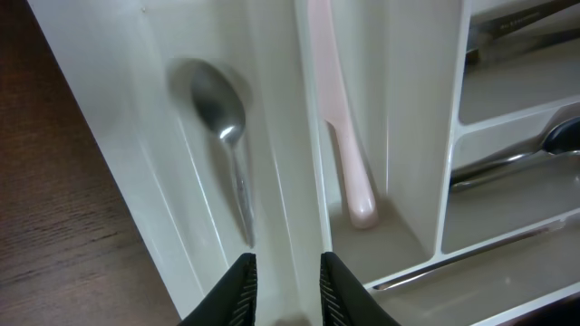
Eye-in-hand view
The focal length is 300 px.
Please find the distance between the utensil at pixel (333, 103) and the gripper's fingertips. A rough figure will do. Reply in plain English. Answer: Distance from the claw tips to the utensil at pixel (333, 103) is estimated at 5 inches.
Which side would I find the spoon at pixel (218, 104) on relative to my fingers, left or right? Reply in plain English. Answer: Horizontally, the spoon at pixel (218, 104) is offset from the gripper to the left.
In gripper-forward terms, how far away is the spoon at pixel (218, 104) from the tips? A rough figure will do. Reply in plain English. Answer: Along where the gripper points, the separation between its tips and the spoon at pixel (218, 104) is 4 inches.
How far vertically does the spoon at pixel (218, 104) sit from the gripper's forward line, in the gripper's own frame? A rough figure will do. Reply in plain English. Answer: The gripper's vertical error to the spoon at pixel (218, 104), expressed in its own frame, is 1 inch up.
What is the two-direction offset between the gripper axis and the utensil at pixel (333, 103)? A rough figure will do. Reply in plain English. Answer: To center the utensil at pixel (333, 103) on the tool axis, the gripper moves 1 inch right and 1 inch up.
